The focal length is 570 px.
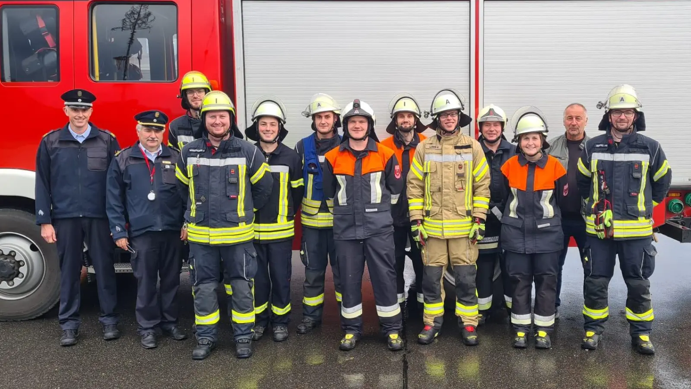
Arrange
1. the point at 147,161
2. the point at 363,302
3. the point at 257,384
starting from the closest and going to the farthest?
1. the point at 257,384
2. the point at 147,161
3. the point at 363,302

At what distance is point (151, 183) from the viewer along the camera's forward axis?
4387 mm

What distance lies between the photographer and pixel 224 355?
4.21 m

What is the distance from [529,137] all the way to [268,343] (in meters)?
2.54

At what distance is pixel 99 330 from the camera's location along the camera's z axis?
4.79 meters

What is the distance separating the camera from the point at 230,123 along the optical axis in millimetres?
4172

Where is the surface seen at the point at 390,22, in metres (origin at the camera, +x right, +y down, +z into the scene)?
(0.39, -1.49, 4.94)

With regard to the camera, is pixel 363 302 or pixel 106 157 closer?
pixel 106 157

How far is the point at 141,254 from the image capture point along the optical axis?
4.40 metres

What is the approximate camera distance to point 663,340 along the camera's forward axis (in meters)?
4.45

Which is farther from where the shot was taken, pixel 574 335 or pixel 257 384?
pixel 574 335

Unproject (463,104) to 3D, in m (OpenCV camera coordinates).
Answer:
(0.98, -0.74, 4.71)

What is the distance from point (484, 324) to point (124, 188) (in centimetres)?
315

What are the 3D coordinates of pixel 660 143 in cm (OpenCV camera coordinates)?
(279, -45, 504)

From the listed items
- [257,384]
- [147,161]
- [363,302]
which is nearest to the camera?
[257,384]

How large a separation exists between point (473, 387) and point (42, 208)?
3419 millimetres

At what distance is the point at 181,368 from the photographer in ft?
13.1

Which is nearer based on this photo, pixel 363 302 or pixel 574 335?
pixel 574 335

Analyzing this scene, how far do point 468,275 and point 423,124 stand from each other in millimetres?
1404

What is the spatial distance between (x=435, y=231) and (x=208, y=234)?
1683mm

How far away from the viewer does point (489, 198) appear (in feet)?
14.3

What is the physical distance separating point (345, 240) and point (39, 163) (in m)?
2.44

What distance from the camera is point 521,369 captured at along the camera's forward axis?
392cm
